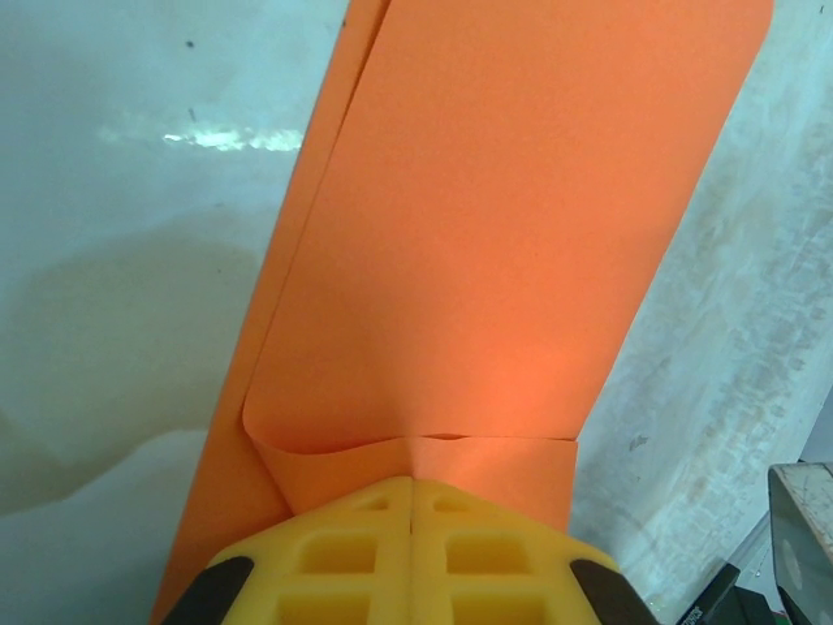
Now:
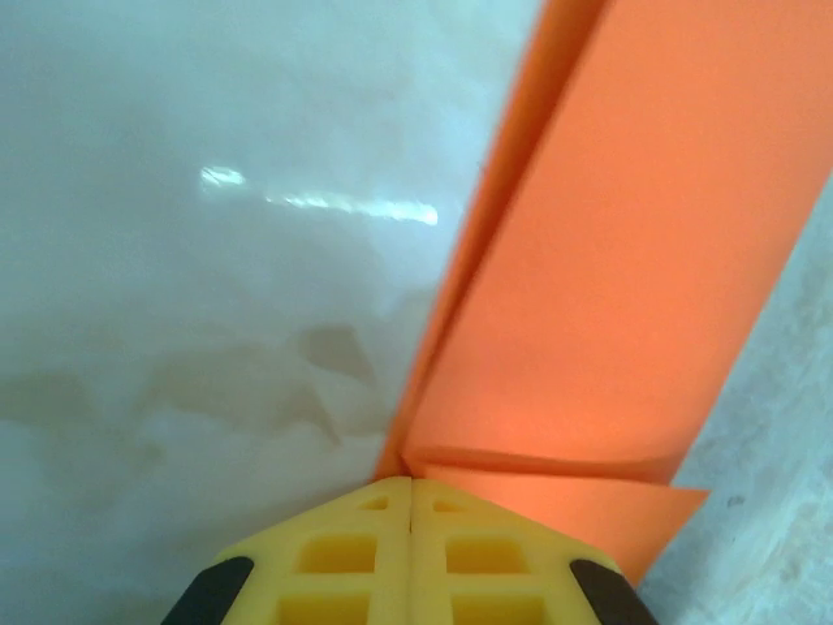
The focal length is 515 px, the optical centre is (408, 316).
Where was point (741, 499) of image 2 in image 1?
[644, 439]
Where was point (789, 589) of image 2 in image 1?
[695, 504]
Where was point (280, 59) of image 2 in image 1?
out of view
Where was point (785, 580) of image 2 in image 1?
[691, 498]
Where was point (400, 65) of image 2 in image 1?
out of view
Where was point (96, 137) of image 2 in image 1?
out of view
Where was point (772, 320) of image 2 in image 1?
[668, 245]
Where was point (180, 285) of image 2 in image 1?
out of view
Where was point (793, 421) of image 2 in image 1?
[695, 349]
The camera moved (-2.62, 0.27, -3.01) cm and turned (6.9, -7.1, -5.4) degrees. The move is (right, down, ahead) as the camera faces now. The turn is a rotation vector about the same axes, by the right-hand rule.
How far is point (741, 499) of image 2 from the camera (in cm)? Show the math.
Match in image 1: (644, 439)
Lens distortion: small
Corrected for the turn = (644, 439) rotated by (-6.9, 7.1, 5.4) degrees = (721, 546)
Disparity in y = 546 - 499 = 47 px
Pixels from centre = 546 - 316 = 230 px
Depth = (focal length * move down - pixels from centre * move ahead) / disparity = (515 * 0.27 - 230 * (-3.01)) / 47 = (139.05 - (-692.3)) / 47 = 831.35 / 47 = 17.7 cm
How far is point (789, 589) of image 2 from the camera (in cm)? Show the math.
Match in image 1: (695, 504)
Lens distortion: small
Corrected for the turn = (695, 504) rotated by (-6.9, 7.1, 5.4) degrees = (781, 632)
Disparity in y = 632 - 589 = 43 px
Pixels from centre = 632 - 316 = 316 px
Depth = (focal length * move down - pixels from centre * move ahead) / disparity = (515 * 0.27 - 316 * (-3.01)) / 43 = (139.05 - (-951.16)) / 43 = 1090.21 / 43 = 25.4 cm
